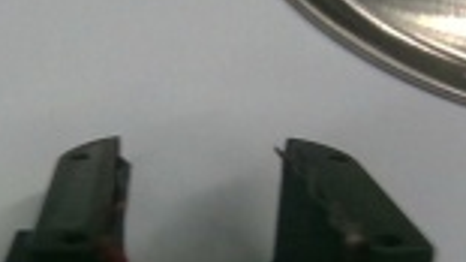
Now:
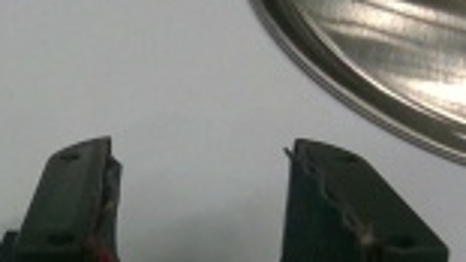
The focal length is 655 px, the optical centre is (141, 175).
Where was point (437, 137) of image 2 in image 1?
[448, 79]
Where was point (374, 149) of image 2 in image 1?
[378, 95]
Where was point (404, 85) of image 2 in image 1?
[411, 23]
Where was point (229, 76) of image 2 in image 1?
[218, 22]
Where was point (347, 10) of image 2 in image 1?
out of view
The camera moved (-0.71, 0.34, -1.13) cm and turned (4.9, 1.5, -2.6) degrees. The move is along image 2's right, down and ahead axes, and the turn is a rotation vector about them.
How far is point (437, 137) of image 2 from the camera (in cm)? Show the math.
Same point in image 1: (448, 79)
Lens distortion: small
Corrected for the turn = (448, 79) rotated by (-4.9, -1.5, 2.6) degrees = (428, 150)
Disparity in y = 150 - 137 = 13 px
Pixels from centre = 150 - 175 = -25 px
Depth = (focal length * move down - pixels from centre * move ahead) / disparity = (655 * 0.34 - (-25) * (-1.13)) / 13 = (222.7 - 28.25) / 13 = 194.45 / 13 = 15.0 cm
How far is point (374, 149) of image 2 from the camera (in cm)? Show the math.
Same point in image 1: (378, 95)
Lens distortion: small
Corrected for the turn = (378, 95) rotated by (-4.9, -1.5, 2.6) degrees = (359, 162)
Disparity in x = 359 - 374 = -15 px
Pixels from centre = 359 - 141 = 218 px
Depth = (focal length * move right - pixels from centre * move ahead) / disparity = (655 * (-0.71) - 218 * (-1.13)) / (-15) = (-465.05 - (-246.34)) / (-15) = -218.71 / (-15) = 14.6 cm
